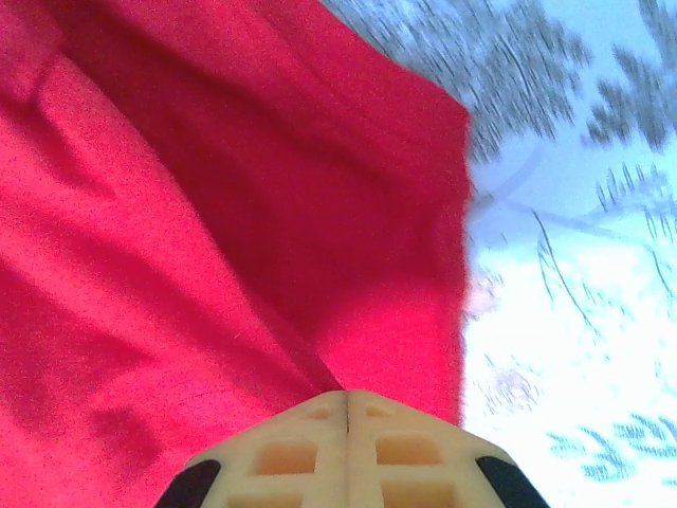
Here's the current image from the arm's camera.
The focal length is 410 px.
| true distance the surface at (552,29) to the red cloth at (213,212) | 13.6 cm |
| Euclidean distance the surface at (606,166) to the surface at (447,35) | 7.2 cm |
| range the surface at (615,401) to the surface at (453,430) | 11.1 cm |
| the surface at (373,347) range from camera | 15.1 cm |
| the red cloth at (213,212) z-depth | 15.4 cm |
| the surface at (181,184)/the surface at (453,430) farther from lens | The surface at (181,184) |
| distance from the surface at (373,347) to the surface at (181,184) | 9.3 cm |
